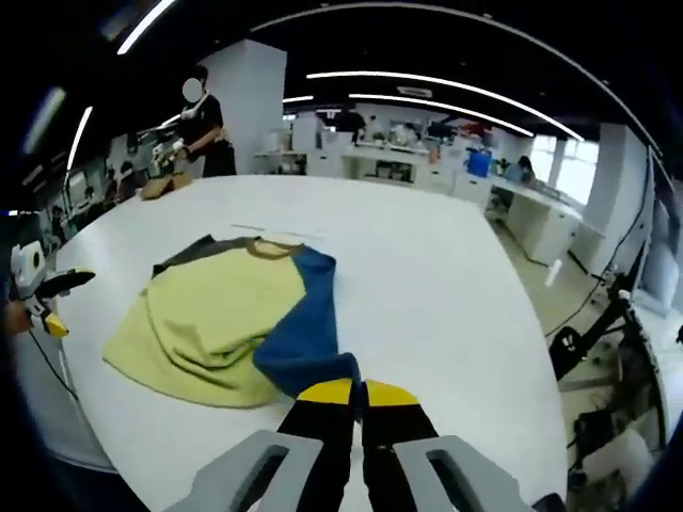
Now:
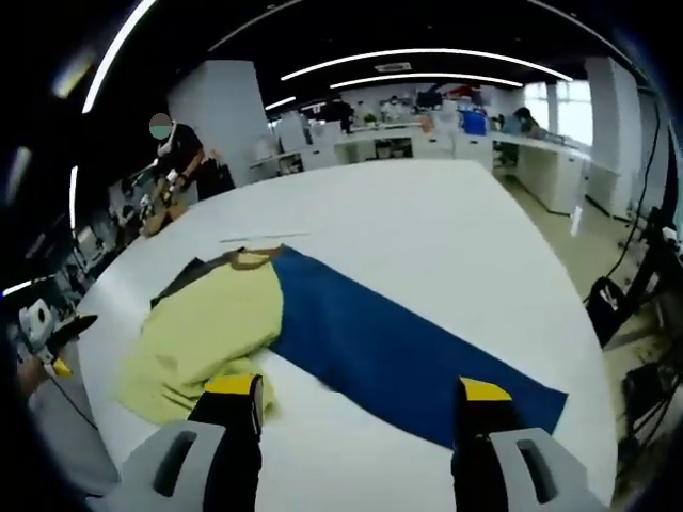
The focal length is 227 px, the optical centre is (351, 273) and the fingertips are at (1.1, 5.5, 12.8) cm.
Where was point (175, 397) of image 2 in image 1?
[191, 367]
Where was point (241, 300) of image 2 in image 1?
[262, 286]
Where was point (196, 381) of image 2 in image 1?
[217, 352]
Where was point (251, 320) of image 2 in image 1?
[271, 307]
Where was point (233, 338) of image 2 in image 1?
[254, 320]
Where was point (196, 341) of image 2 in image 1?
[216, 316]
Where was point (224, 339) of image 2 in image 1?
[246, 319]
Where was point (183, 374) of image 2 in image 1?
[204, 345]
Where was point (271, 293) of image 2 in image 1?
[292, 286]
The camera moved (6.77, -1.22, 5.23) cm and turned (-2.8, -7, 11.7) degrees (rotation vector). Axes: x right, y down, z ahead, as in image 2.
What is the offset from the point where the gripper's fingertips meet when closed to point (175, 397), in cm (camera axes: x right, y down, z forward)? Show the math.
In image 1: (191, 367)
Lens distortion: too large to triangulate
Depth by eye ≈ 17.7 cm
Right of the camera ≈ -21.0 cm
Down from the camera ≈ 14.8 cm
From the fingertips = (right, down, depth) - fingertips = (-21.0, 14.8, 17.7) - (1.1, 5.5, 12.8) = (-22.1, 9.3, 4.9) cm
Between the fingers? no
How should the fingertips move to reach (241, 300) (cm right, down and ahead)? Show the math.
In image 1: (262, 286)
Lens distortion: too large to triangulate
Depth by eye ≈ 30.2 cm
Right of the camera ≈ -16.1 cm
Down from the camera ≈ 4.0 cm
From the fingertips = (right, down, depth) - fingertips = (-16.1, 4.0, 30.2) - (1.1, 5.5, 12.8) = (-17.2, -1.5, 17.4) cm
Between the fingers? no
